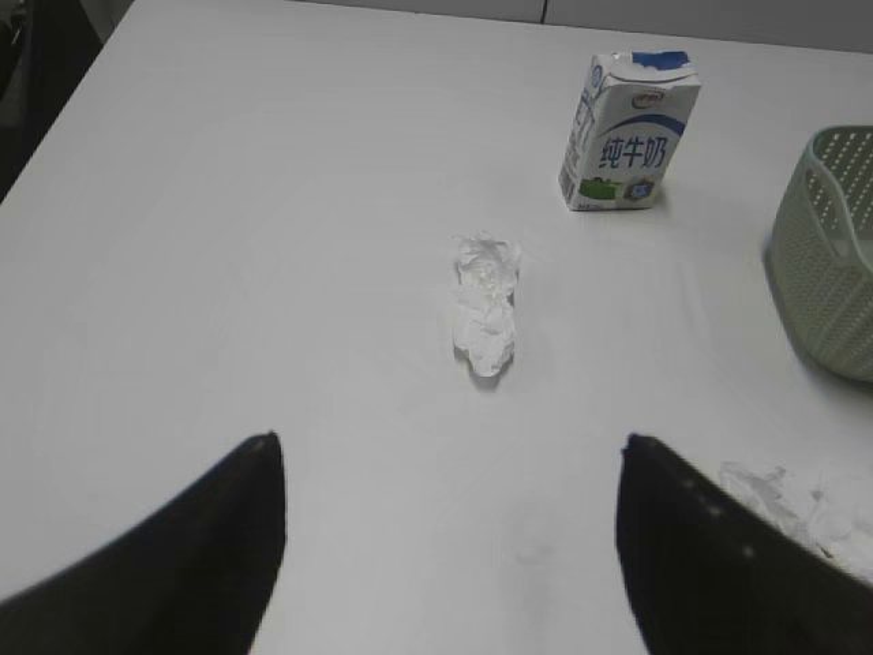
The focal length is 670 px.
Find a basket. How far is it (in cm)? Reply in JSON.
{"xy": [823, 228], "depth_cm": 38.5}
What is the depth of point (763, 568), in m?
0.08
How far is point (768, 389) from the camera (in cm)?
41.6
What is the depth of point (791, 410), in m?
0.41
